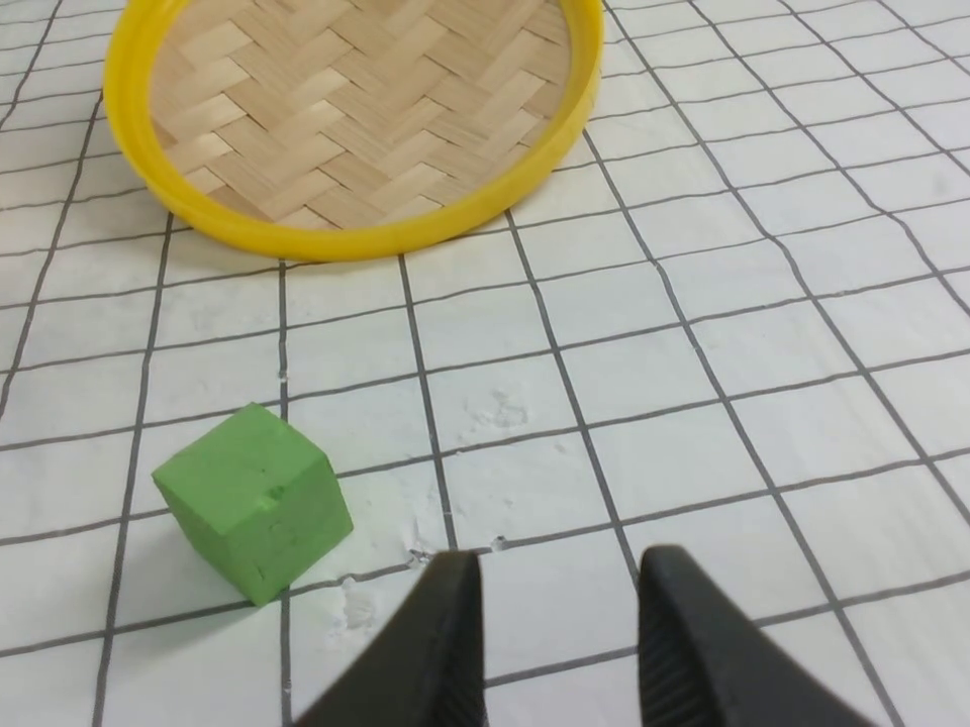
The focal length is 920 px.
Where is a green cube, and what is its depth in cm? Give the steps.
Location: (253, 501)
Endpoints: (206, 433), (310, 567)
Span in pixels = √((310 - 206)² + (567 - 433)²) = 170 px
Physical span ≈ 4.5 cm
Depth = focal length × physical span / span in pixels = 920 × 4.5 / 170 = 24.4 cm
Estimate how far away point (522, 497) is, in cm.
26.6
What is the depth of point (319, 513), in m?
0.241
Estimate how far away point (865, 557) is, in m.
0.244
